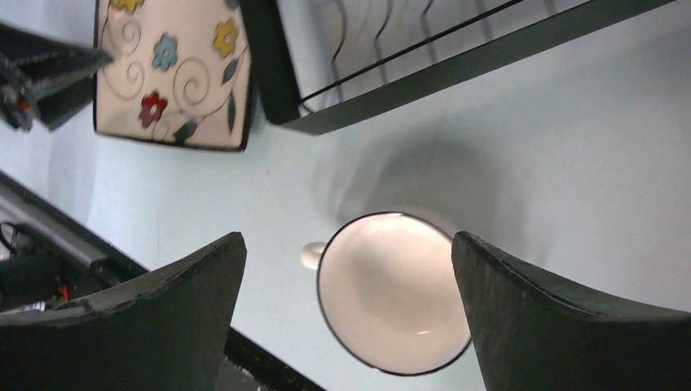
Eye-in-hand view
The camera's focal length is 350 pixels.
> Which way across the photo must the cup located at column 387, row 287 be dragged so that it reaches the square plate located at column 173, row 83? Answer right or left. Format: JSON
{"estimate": "left"}
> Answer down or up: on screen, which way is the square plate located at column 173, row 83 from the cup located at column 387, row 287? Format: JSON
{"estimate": "up"}
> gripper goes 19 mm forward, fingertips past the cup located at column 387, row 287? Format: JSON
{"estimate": false}
